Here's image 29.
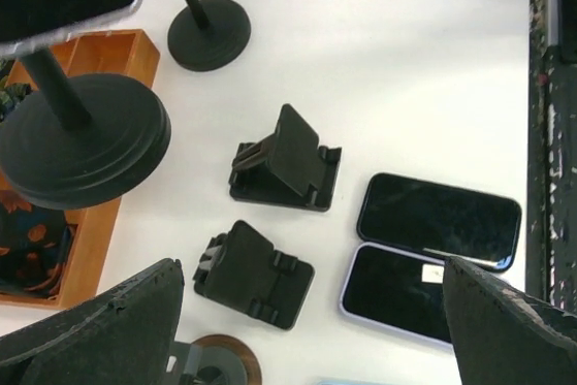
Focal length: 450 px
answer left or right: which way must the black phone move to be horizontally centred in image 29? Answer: Left.
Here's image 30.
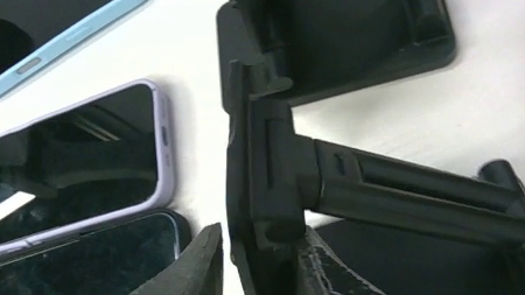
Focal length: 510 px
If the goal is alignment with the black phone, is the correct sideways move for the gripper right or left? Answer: Left.
